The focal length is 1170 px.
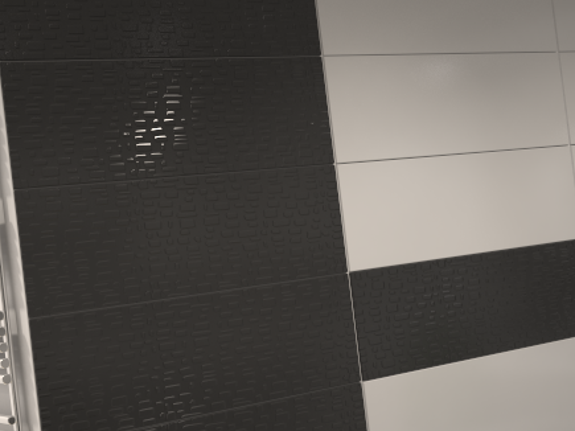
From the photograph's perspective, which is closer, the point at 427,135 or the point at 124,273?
the point at 124,273

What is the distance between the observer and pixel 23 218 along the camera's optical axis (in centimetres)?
249

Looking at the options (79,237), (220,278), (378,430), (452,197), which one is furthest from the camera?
(452,197)

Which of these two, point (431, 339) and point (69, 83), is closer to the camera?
point (69, 83)

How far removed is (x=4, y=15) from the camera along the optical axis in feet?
8.23

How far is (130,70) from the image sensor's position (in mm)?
2684

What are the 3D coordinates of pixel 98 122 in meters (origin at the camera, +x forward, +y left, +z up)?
(2.62, 0.43, 0.21)

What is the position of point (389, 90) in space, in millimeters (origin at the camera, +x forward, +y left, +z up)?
(3153, -269, 332)

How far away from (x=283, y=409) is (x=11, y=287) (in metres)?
0.75

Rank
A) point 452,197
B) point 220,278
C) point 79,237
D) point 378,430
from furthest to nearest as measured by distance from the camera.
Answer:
point 452,197 → point 378,430 → point 220,278 → point 79,237

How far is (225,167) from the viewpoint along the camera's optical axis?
2.82 meters

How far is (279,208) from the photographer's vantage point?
9.53 feet

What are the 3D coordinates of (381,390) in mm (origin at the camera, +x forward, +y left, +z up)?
(3047, -240, -452)

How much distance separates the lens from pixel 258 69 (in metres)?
2.90

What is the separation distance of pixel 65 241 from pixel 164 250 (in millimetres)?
253

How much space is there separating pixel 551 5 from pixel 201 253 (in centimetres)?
146

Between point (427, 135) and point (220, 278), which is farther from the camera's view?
point (427, 135)

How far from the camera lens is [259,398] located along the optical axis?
282 cm

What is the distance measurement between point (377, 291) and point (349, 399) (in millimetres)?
292

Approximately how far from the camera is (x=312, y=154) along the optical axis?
117 inches

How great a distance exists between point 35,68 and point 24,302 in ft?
1.69

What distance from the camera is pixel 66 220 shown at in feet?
8.39

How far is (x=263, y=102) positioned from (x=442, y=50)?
64 centimetres
